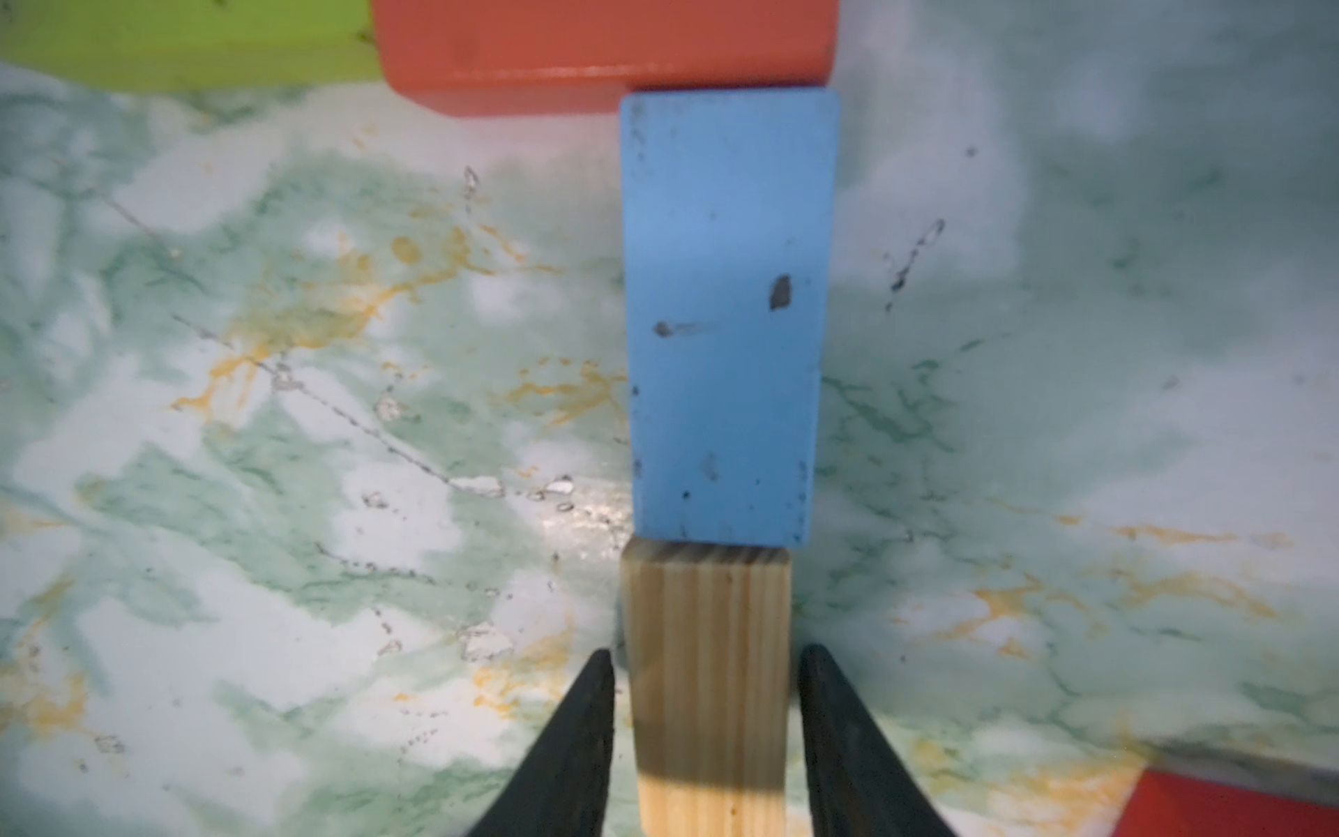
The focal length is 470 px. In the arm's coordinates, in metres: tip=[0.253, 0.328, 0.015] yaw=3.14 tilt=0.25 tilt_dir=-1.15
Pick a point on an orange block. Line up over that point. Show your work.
Orange block: pixel (471, 56)
Spot straight below the gripper: (698, 675)
Gap right in the image ≈ -0.029 m
Gap up in the image ≈ 0.099 m
Image right, in the arm's axes = (cos(yaw), sin(yaw)) = (cos(3.14), sin(3.14)) = (-1.000, 0.002)
Image up, in the arm's axes = (-sin(yaw), cos(yaw)) = (-0.002, -1.000)
Move = gap right × image right + gap up × image up = -0.029 × (-1.000, 0.002) + 0.099 × (-0.002, -1.000) = (0.029, -0.099) m
Goal = tip + move = (0.253, 0.328) + (0.029, -0.099) = (0.282, 0.229) m
Length of the move = √(0.029² + (-0.099)²) = 0.103 m
Already lined up (within 0.02 m)? 0.103 ≥ 0.02, so no
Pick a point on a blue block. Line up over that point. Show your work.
Blue block: pixel (727, 155)
Spot straight below the gripper: (698, 675)
Gap right in the image ≈ 0.005 m
Gap up in the image ≈ 0.087 m
Image right, in the arm's axes = (cos(yaw), sin(yaw)) = (cos(3.14), sin(3.14)) = (-1.000, 0.002)
Image up, in the arm's axes = (-sin(yaw), cos(yaw)) = (-0.002, -1.000)
Move = gap right × image right + gap up × image up = 0.005 × (-1.000, 0.002) + 0.087 × (-0.002, -1.000) = (-0.005, -0.087) m
Goal = tip + move = (0.253, 0.328) + (-0.005, -0.087) = (0.248, 0.241) m
Length of the move = √((-0.005)² + (-0.087)²) = 0.087 m
Already lined up (within 0.02 m)? 0.087 ≥ 0.02, so no
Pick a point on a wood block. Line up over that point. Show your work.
Wood block: pixel (704, 597)
Spot straight below the gripper: (698, 675)
Gap right in the image ≈ 0.002 m
Gap up in the image ≈ 0.024 m
Image right, in the arm's axes = (cos(yaw), sin(yaw)) = (cos(3.14), sin(3.14)) = (-1.000, 0.002)
Image up, in the arm's axes = (-sin(yaw), cos(yaw)) = (-0.002, -1.000)
Move = gap right × image right + gap up × image up = 0.002 × (-1.000, 0.002) + 0.024 × (-0.002, -1.000) = (-0.002, -0.024) m
Goal = tip + move = (0.253, 0.328) + (-0.002, -0.024) = (0.251, 0.304) m
Length of the move = √((-0.002)² + (-0.024)²) = 0.024 m
Already lined up (within 0.02 m)? 0.024 ≥ 0.02, so no
